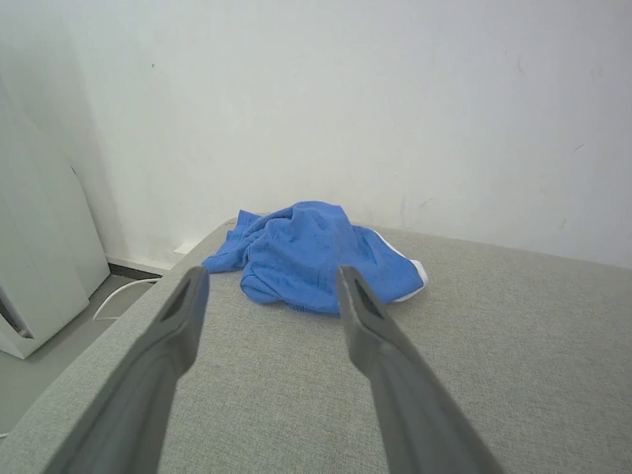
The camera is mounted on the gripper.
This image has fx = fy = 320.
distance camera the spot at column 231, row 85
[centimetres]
Relative to the camera, the spot at column 231, row 85 sits at a depth of 59.5 cm.
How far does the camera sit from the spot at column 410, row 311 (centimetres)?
The z-distance from the camera to the spot at column 410, row 311 is 31.9 cm.
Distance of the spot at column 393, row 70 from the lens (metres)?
From the viewpoint of this photo, the spot at column 393, row 70 is 0.526 m away.
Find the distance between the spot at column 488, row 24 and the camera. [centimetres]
From where the picture was taken, the spot at column 488, row 24 is about 46.9 cm away.
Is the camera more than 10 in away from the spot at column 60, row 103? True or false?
true
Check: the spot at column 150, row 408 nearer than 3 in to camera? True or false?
true
